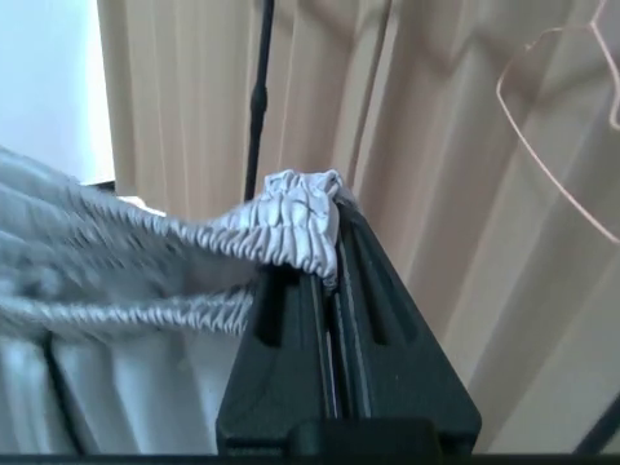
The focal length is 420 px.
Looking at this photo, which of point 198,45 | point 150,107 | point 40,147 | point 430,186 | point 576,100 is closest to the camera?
point 576,100

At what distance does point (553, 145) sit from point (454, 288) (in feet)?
1.019

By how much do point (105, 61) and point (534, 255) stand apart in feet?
4.613

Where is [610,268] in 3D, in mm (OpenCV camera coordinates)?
(442, 52, 639)

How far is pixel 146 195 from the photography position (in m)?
1.574

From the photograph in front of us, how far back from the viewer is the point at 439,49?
66.7 cm

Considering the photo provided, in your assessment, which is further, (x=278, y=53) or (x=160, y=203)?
(x=160, y=203)

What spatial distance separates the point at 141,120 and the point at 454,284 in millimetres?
1119

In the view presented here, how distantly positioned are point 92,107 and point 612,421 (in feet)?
6.092

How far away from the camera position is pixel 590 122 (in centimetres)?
58.7

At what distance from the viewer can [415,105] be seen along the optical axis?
0.731 meters

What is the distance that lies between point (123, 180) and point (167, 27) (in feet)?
2.589

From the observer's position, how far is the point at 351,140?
84.9 centimetres

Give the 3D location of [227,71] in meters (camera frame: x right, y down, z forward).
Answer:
(-0.196, -0.385, 1.003)

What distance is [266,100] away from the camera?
0.913 m

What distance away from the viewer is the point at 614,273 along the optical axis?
640 millimetres

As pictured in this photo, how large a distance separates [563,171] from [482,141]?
12.2 cm

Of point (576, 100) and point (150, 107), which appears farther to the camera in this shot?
point (150, 107)

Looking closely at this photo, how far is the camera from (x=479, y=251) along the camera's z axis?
2.486ft

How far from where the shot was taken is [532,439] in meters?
0.834

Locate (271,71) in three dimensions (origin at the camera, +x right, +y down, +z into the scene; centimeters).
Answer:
(-8.5, -36.0, 94.4)

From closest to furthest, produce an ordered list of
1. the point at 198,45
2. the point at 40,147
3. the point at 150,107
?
the point at 198,45 < the point at 150,107 < the point at 40,147

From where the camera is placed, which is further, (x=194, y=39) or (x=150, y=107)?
(x=150, y=107)
